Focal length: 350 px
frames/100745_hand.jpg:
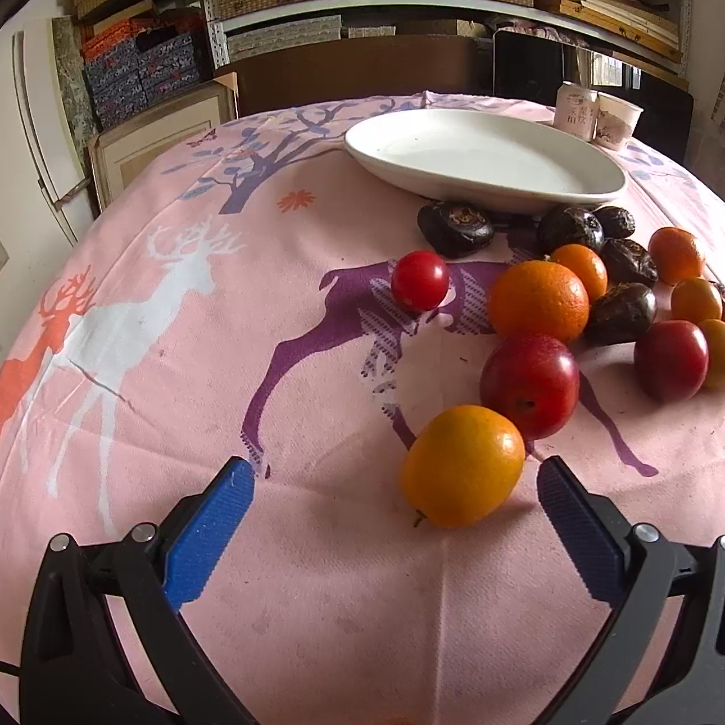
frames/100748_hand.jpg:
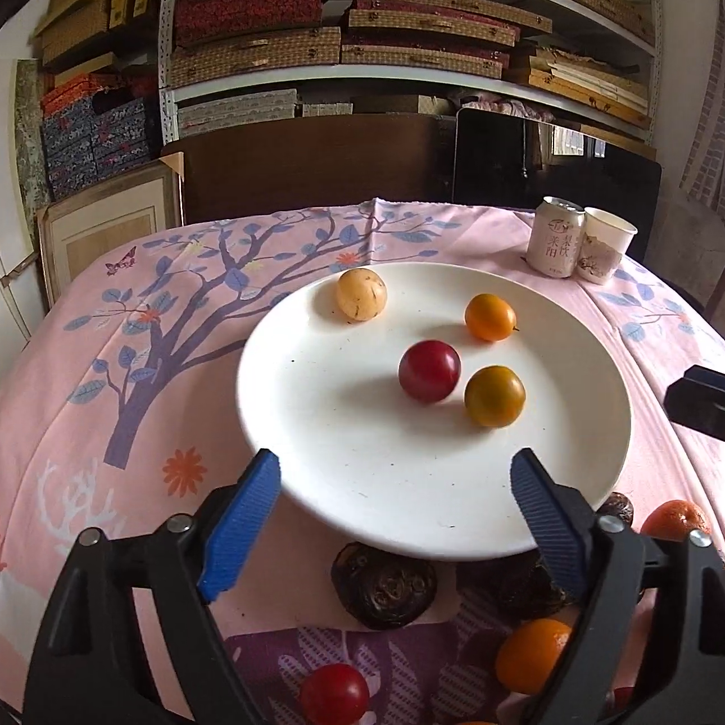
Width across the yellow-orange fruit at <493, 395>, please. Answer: 3.6 cm
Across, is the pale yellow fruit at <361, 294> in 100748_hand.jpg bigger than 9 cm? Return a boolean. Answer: false
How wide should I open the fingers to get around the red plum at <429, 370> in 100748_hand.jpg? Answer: 3.7 cm
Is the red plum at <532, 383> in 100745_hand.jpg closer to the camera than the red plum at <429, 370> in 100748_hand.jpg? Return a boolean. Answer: true
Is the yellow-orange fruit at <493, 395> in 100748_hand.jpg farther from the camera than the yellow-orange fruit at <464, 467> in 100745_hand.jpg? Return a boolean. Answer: true
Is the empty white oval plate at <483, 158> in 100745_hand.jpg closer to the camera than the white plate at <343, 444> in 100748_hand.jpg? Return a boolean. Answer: false
